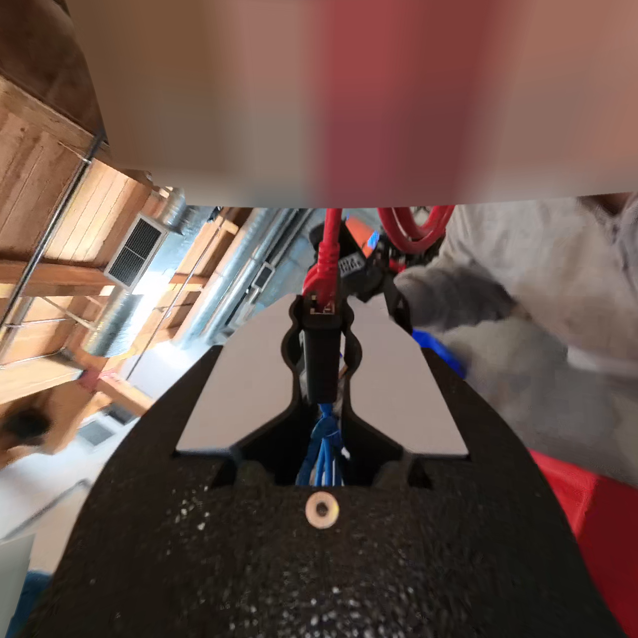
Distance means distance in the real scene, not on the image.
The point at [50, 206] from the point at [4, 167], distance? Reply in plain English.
About 42cm apart.
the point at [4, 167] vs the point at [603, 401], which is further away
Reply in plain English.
The point at [4, 167] is further.
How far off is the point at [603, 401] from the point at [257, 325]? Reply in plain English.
It's about 40cm.
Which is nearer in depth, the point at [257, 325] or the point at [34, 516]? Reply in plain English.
The point at [257, 325] sits closer.
